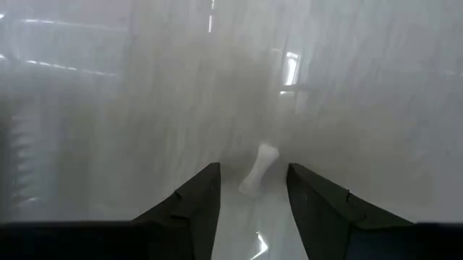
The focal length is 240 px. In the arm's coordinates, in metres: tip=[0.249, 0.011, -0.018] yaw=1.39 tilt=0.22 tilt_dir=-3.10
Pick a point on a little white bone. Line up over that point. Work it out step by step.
Little white bone: pixel (260, 167)
Where the gripper would land: (255, 172)
Error right in the picture: about 0.002 m
Error up in the picture: about 0.006 m
Picture right, in the arm's axes = (cos(yaw), sin(yaw)) = (cos(1.39), sin(1.39)) = (0.180, 0.984)
Picture up, in the arm's axes = (-sin(yaw), cos(yaw)) = (-0.984, 0.180)
Move = error right * picture right + error up * picture up = 0.002 * (0.180, 0.984) + 0.006 * (-0.984, 0.180) = (-0.006, 0.003) m
Target = tip + move = (0.249, 0.011) + (-0.006, 0.003) = (0.243, 0.014) m
Length of the move = sqrt((-0.006)^2 + 0.003^2) = 0.007 m
Lined up already (within 0.02 m)? 0.007 < 0.02, so yes
